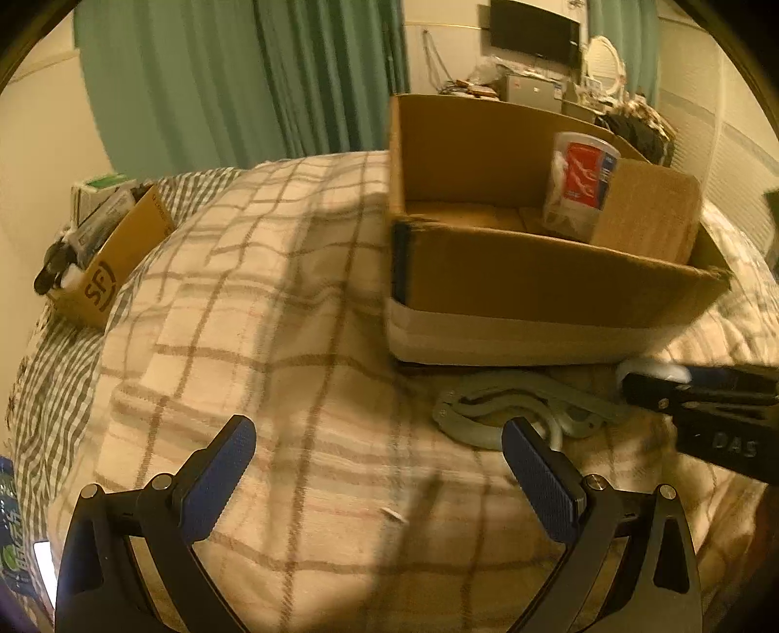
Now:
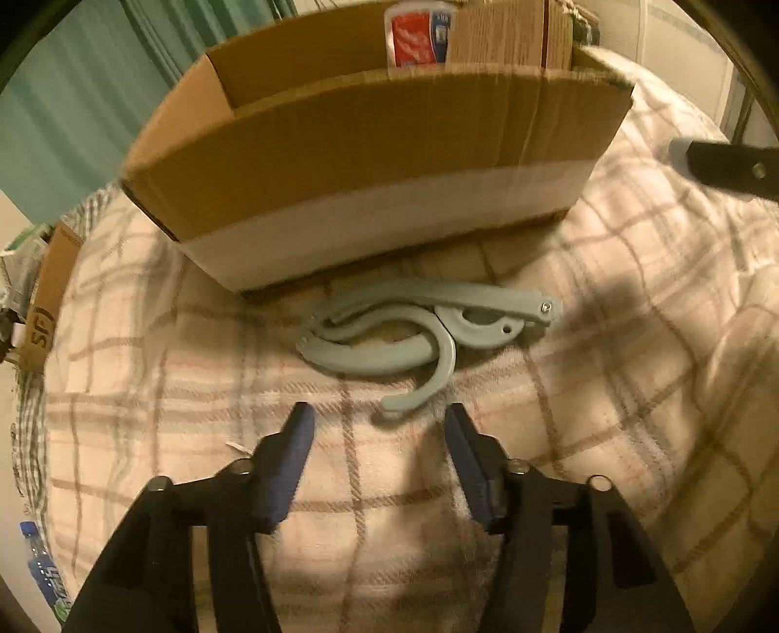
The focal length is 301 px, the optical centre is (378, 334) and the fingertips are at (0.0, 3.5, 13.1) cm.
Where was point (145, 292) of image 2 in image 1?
[279, 317]
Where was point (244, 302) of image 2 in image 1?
[396, 368]
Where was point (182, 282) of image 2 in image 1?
[340, 329]
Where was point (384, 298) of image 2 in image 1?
[513, 387]
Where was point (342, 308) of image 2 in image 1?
[480, 389]
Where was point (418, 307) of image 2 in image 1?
[536, 399]
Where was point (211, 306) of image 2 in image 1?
[369, 364]
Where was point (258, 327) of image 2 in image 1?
[410, 398]
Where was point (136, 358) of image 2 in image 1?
[255, 384]
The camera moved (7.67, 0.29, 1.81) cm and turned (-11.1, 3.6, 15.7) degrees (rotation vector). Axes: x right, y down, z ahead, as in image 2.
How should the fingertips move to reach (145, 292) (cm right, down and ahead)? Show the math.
Match in image 1: (279, 317)
Lens distortion: too large to triangulate
Estimated depth ≈ 15.5 cm
Right of the camera ≈ -15.5 cm
Down from the camera ≈ -2.8 cm
Offset = (right, down, depth) − fingertips = (-15.5, -2.8, 15.5) − (0.0, 3.5, 13.1) = (-15.5, -6.3, 2.4) cm
Would closing now pinch that exact spot? no
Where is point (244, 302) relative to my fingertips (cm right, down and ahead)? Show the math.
Match in image 1: (396, 368)
Lens distortion: too large to triangulate
Estimated depth ≈ 15.6 cm
Right of the camera ≈ -7.5 cm
Down from the camera ≈ -1.8 cm
Offset = (right, down, depth) − fingertips = (-7.5, -1.8, 15.6) − (0.0, 3.5, 13.1) = (-7.5, -5.3, 2.5) cm
Would closing now pinch that exact spot? no
